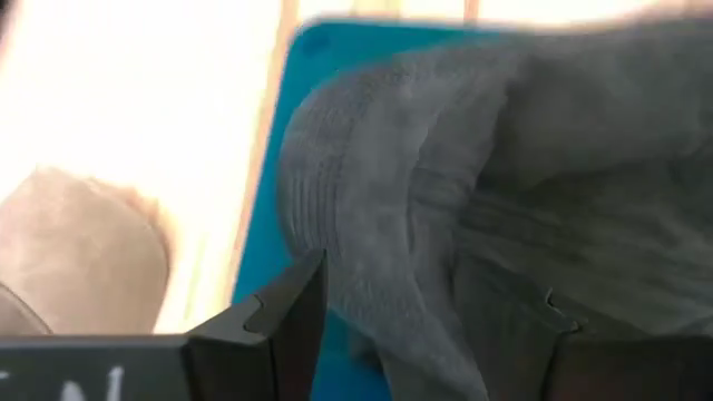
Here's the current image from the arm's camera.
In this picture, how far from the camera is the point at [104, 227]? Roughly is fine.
0.21 m.

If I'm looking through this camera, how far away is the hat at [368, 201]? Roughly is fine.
Roughly 0.14 m from the viewpoint.

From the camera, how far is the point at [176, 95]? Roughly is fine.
Close to 0.27 m.

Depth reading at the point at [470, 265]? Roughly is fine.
It's about 0.09 m away.

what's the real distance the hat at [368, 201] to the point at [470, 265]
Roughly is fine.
About 0.06 m, straight-line.

